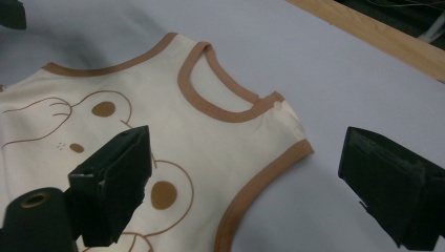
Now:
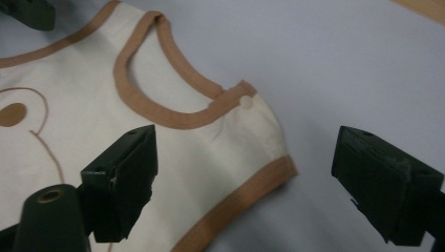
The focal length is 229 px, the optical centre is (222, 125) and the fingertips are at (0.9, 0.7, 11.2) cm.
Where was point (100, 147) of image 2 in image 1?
[174, 133]
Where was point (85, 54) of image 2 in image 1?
[154, 69]
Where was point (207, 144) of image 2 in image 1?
[251, 132]
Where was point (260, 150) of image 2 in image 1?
[290, 134]
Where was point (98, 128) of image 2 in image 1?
[171, 120]
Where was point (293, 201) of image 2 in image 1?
[310, 169]
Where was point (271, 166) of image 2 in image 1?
[297, 145]
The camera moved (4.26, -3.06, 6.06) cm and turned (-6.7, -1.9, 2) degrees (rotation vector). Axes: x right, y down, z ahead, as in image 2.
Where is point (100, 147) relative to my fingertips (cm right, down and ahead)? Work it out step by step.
Match in image 1: (174, 133)
Lens distortion: small
Corrected for the turn = (174, 133) rotated by (6.7, 1.9, -2) degrees = (182, 108)
Parallax in x = 182 - 100 = 82 px
Pixels from centre = 182 - 222 = -40 px
Depth = (focal length × move right - pixels from centre × move ahead) / parallax = (229 × 4.26 - (-40) × 6.06) / 82 = (975.54 - (-242.4)) / 82 = 1217.94 / 82 = 14.9 cm
Right of the camera = (x - centre x) × depth / focal length = (100 - 222) × 14.9 / 229 = -7.9 cm
Down from the camera = (y - centre y) × depth / focal length = (147 - 125) × 14.9 / 229 = 1.4 cm
From the fingertips = (right, down, depth) - fingertips = (-7.9, 1.4, 14.9) - (0.9, 0.7, 11.2) = (-8.8, 0.7, 3.7) cm
Would the fingertips close on that exact spot? no
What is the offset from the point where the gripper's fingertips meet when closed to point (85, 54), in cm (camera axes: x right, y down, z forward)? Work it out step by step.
Match in image 1: (154, 69)
Lens distortion: small
Corrected for the turn = (154, 69) rotated by (6.7, 1.9, -2) degrees = (157, 43)
Parallax in x = 157 - 85 = 72 px
Pixels from centre = 157 - 222 = -65 px
Depth = (focal length × move right - pixels from centre × move ahead) / parallax = (229 × 4.26 - (-65) × 6.06) / 72 = (975.54 - (-393.9)) / 72 = 1369.44 / 72 = 19.0 cm
Right of the camera ≈ -11.5 cm
Down from the camera ≈ -6.0 cm
From the fingertips = (right, down, depth) - fingertips = (-11.5, -6.0, 19.0) - (0.9, 0.7, 11.2) = (-12.4, -6.7, 7.8) cm
Would the fingertips close on that exact spot? no
